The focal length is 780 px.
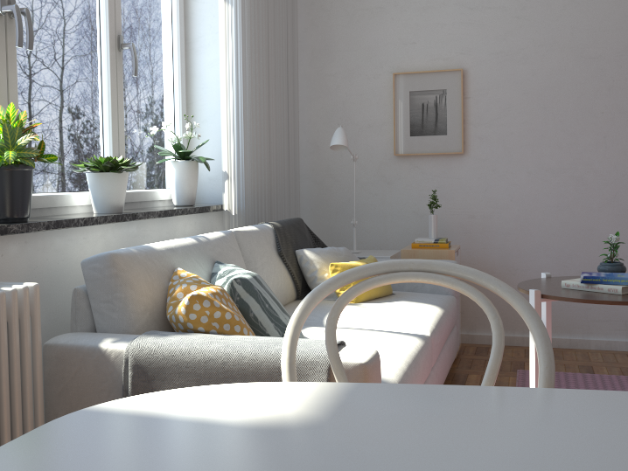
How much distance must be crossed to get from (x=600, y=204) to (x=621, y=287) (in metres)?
2.39

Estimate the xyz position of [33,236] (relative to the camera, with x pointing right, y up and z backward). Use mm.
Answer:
(-902, -3, -2446)

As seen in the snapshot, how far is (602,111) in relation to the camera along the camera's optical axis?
15.4ft

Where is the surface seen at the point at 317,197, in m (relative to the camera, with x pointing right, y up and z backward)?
(0.02, 0.25, -5.19)

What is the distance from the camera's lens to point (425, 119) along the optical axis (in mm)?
4920

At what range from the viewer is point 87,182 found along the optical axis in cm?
300

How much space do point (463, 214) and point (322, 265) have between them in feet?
4.79

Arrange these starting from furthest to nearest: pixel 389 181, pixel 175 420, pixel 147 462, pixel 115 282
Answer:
pixel 389 181, pixel 115 282, pixel 175 420, pixel 147 462

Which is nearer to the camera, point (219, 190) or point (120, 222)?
point (120, 222)

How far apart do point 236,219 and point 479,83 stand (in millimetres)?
1891

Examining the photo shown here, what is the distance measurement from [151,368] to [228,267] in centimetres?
76

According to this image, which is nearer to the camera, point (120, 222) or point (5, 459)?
point (5, 459)

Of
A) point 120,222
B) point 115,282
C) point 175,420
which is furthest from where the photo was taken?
point 120,222

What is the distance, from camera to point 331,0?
5.06 m

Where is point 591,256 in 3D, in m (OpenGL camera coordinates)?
(1.66, -0.12, -4.77)

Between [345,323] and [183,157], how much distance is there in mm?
1181

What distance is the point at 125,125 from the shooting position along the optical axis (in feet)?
11.5

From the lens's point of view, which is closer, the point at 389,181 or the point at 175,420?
the point at 175,420

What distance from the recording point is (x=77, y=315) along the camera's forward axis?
2.36 m

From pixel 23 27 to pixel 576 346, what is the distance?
3.63 meters

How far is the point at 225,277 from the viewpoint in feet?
8.90

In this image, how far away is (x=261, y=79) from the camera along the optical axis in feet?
14.2

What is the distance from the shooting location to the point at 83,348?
2178 millimetres
